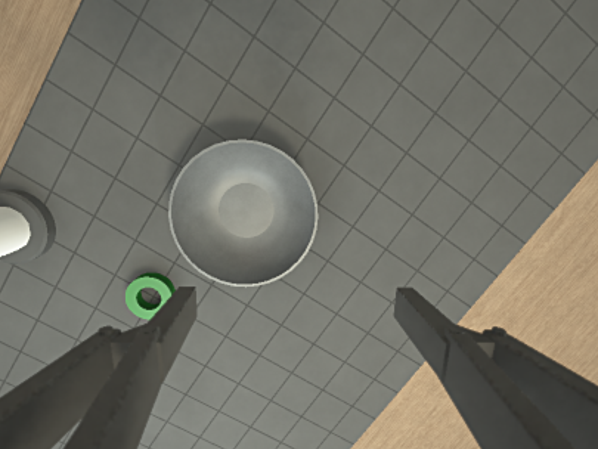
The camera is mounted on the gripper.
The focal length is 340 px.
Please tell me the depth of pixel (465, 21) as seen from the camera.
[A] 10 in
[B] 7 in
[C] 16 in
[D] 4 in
[C] 16 in
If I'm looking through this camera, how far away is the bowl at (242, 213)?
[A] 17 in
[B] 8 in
[A] 17 in
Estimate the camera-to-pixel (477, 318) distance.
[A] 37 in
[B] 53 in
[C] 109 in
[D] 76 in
[B] 53 in
